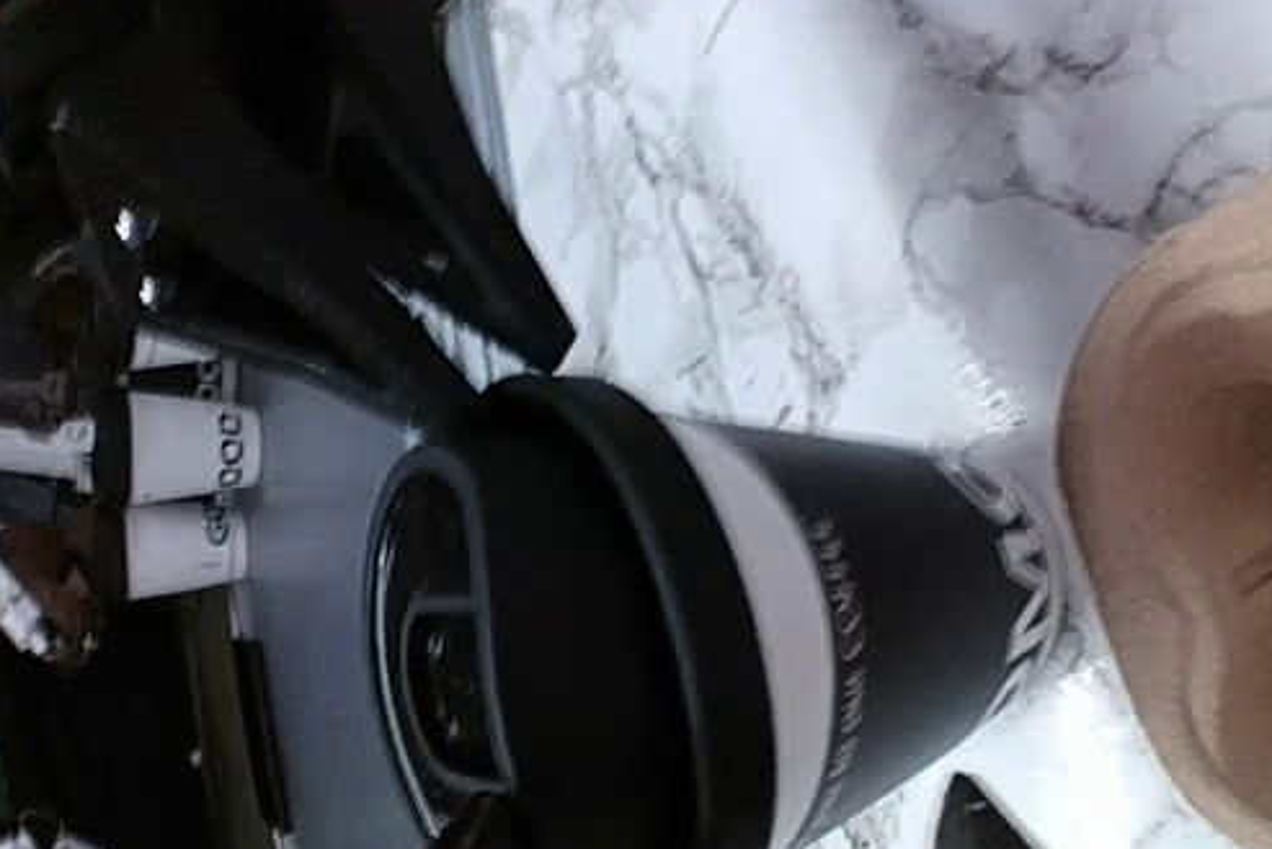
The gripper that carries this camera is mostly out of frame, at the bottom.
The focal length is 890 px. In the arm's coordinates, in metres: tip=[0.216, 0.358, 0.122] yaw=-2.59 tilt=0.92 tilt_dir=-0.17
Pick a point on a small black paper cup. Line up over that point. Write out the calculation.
Small black paper cup: at (790, 592)
Going straight down, the gripper lands at: (734, 827)
Gap right in the picture ~ 0.001 m
Gap up in the picture ~ 0.028 m
Picture right, in the arm's axes = (cos(yaw), sin(yaw)) = (cos(-2.59), sin(-2.59)) = (-0.852, -0.524)
Picture up, in the arm's axes = (-sin(yaw), cos(yaw)) = (0.524, -0.852)
Move = gap right * picture right + gap up * picture up = 0.001 * (-0.852, -0.524) + 0.028 * (0.524, -0.852) = (0.014, -0.024) m
Goal = tip + move = (0.216, 0.358) + (0.014, -0.024) = (0.230, 0.334) m
Length of the move = sqrt(0.014**2 + (-0.024)**2) = 0.028 m
Lined up already (within 0.02 m)? 0.028 >= 0.02, so no
